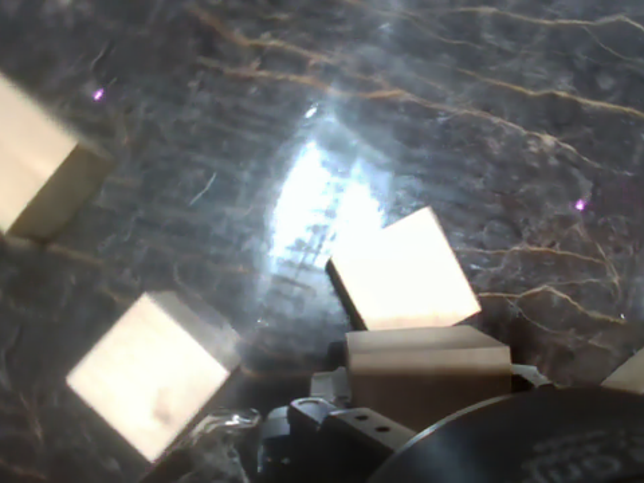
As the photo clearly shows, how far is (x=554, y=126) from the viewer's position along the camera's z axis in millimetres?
315

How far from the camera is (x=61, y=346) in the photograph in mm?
301

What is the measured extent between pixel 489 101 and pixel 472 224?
64 mm

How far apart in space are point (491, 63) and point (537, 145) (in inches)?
1.90

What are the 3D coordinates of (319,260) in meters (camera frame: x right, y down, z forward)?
(-0.001, 0.010, 0.307)

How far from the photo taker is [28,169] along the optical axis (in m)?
0.255

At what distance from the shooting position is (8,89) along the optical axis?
0.842 feet

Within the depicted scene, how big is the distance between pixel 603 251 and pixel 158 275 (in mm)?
225

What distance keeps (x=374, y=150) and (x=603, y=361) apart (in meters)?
0.156

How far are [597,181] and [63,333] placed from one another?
0.918 ft

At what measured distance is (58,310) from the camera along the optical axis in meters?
0.302

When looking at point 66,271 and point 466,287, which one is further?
point 66,271

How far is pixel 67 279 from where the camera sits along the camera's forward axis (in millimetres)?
303

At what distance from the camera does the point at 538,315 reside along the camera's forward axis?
1.011 feet

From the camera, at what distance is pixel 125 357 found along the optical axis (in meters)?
0.252

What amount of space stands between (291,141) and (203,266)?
78mm

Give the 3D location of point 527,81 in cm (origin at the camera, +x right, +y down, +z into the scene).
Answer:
(10.6, -8.2, 31.6)

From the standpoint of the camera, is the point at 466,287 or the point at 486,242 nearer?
the point at 466,287

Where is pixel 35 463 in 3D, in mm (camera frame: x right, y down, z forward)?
(-141, 109, 297)

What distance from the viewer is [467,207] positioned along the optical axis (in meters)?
0.311
